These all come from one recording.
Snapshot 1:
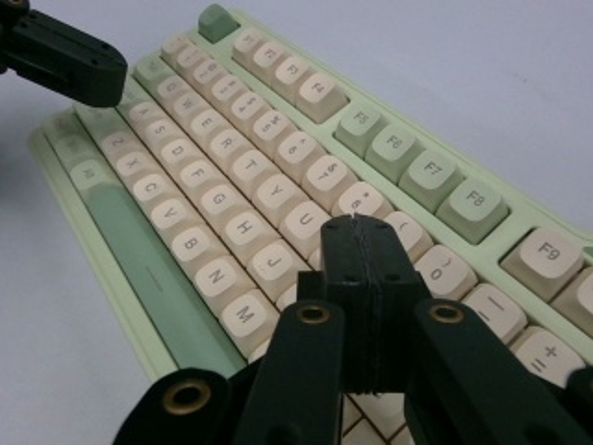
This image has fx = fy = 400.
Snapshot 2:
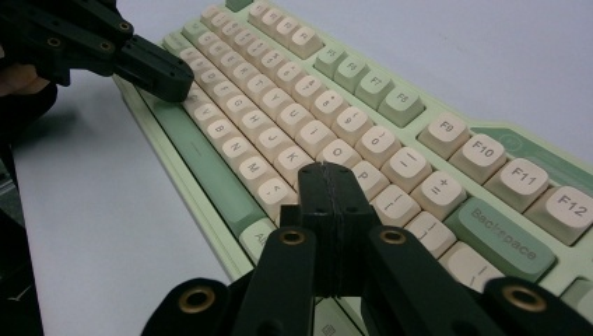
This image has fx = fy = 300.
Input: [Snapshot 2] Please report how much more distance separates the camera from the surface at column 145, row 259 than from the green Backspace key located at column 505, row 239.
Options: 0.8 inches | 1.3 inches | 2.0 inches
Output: 2.0 inches
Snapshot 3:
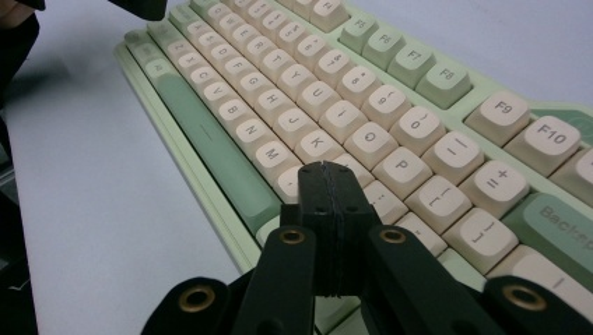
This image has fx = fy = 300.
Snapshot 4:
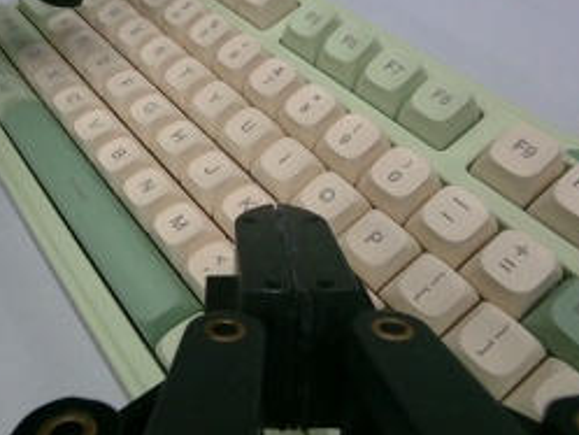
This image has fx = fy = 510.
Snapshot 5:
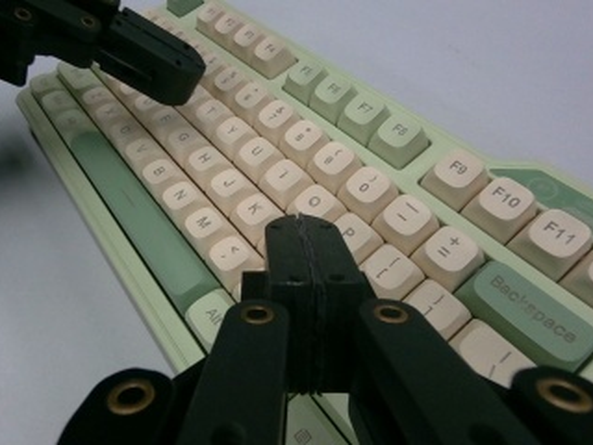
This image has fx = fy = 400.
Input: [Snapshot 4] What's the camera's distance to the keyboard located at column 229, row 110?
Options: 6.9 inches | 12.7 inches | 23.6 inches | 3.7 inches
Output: 6.9 inches
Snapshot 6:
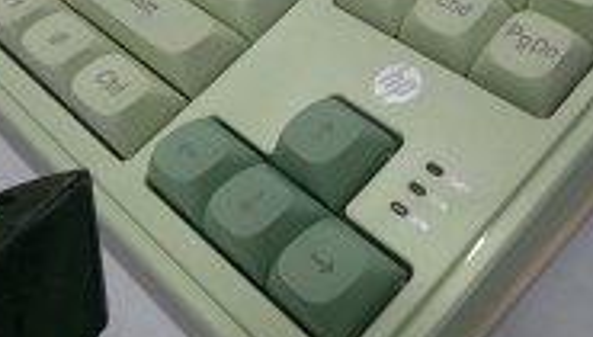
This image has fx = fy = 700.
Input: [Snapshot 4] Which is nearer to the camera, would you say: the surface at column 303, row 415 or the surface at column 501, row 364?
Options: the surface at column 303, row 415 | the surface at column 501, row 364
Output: the surface at column 303, row 415
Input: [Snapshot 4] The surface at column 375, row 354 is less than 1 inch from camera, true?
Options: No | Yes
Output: No
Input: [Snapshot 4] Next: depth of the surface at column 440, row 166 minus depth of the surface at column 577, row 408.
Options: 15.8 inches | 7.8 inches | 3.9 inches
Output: 3.9 inches
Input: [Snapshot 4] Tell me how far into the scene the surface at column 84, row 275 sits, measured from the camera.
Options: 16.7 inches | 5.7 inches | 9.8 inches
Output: 5.7 inches
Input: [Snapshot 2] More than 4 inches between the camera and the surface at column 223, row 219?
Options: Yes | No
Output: Yes
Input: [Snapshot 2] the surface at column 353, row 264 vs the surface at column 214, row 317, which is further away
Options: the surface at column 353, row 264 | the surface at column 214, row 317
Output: the surface at column 353, row 264
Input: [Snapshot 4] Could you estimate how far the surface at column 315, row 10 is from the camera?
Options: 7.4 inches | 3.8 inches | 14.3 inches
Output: 7.4 inches
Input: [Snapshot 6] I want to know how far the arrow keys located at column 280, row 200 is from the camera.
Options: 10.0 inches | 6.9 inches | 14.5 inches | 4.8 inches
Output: 4.8 inches
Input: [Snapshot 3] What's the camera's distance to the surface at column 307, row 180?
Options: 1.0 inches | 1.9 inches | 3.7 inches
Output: 3.7 inches
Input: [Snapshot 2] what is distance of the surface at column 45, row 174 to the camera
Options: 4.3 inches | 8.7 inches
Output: 8.7 inches
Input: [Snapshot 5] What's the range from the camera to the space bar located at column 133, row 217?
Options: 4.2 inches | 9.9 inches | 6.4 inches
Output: 6.4 inches
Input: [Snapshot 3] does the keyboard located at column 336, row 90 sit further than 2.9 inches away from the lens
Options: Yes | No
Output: Yes
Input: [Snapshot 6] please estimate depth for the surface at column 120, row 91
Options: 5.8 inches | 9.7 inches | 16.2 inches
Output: 5.8 inches
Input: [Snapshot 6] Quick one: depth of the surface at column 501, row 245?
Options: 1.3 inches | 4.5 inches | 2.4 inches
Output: 4.5 inches
